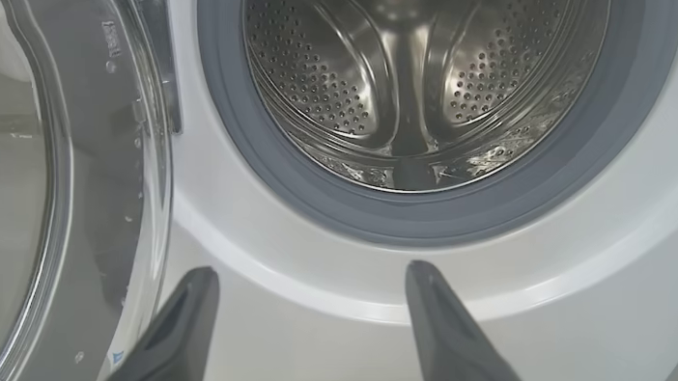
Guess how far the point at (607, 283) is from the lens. 40.9cm
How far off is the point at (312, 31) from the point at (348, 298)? 35.8cm
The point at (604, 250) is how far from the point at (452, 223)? 12.7cm
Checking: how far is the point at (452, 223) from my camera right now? 40.7cm
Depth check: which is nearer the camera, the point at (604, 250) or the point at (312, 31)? the point at (604, 250)
